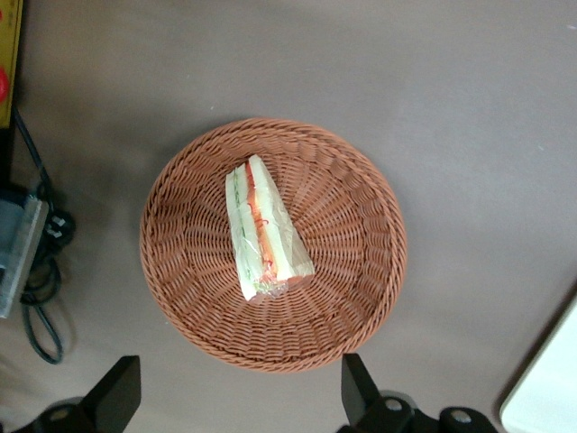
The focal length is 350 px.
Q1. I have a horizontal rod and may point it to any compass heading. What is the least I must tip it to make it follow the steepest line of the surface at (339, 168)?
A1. about 66 degrees

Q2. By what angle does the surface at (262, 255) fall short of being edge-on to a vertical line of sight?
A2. about 47 degrees

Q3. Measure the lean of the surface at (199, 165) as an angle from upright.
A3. about 28 degrees

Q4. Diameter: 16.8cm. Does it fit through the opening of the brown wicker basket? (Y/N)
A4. Y

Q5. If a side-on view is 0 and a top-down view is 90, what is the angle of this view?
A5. about 76 degrees

